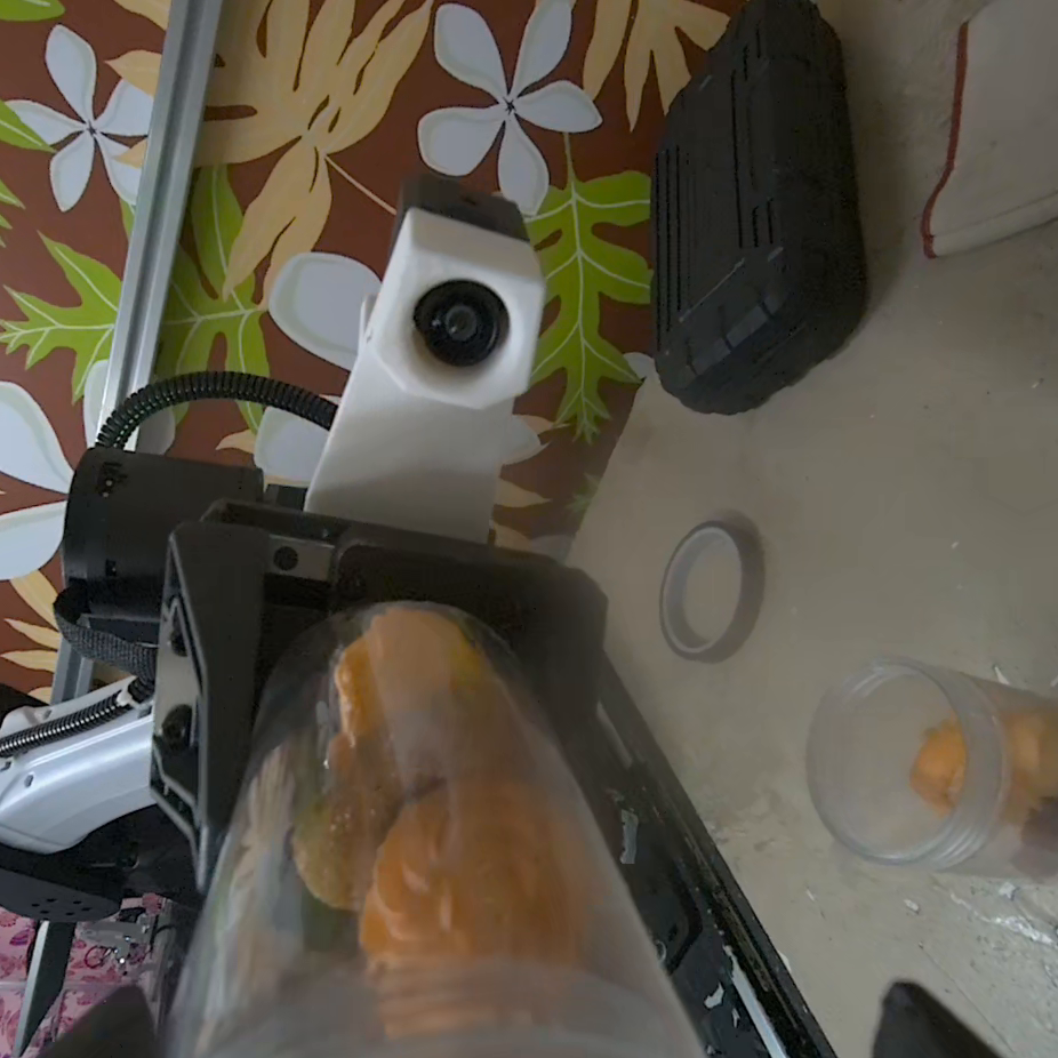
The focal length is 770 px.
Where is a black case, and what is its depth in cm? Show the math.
Location: (759, 263)
Endpoints: (749, 1), (764, 399)
Size in pixels = √((764 - 749)² + (399 - 1)²) = 398 px
Physical size ≈ 25.1 cm
Depth = focal length · physical size / size in pixels = 770 · 25.1 / 398 = 48.6 cm
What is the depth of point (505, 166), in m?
0.618
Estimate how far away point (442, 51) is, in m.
0.569
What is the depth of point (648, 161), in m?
0.646
